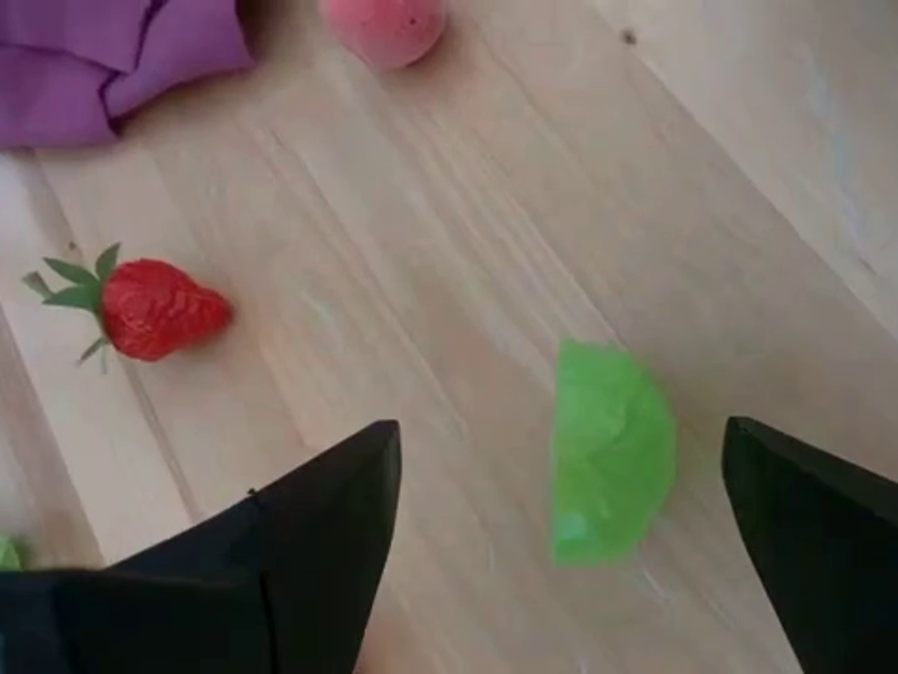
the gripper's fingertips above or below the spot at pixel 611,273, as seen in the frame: below
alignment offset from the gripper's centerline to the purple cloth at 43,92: left: 7.0 inches, up: 2.5 inches
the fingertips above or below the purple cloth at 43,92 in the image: below
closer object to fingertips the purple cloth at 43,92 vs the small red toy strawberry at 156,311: the small red toy strawberry
